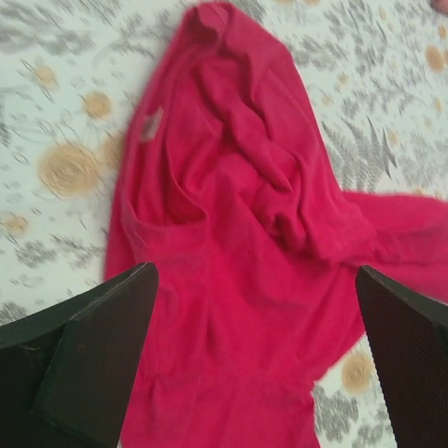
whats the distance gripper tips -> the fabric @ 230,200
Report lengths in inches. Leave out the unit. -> 5.9
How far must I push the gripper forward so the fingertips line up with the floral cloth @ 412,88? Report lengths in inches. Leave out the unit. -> 14.3
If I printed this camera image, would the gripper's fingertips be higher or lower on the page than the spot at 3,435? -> higher
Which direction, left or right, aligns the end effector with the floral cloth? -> right
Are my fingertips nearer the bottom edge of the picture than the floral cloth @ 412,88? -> yes
